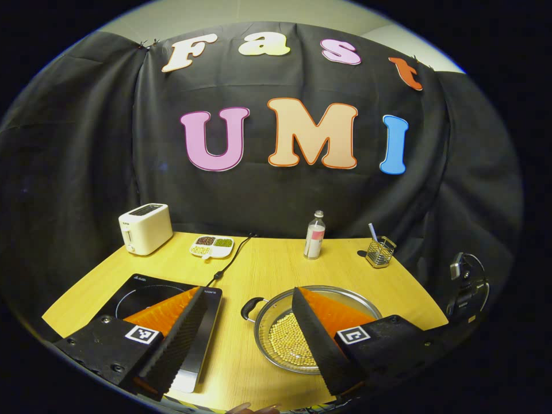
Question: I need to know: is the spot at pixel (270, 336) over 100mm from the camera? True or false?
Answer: True

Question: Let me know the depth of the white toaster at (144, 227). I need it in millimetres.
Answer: 513mm

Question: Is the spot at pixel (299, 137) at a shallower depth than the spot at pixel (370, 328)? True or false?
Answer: False

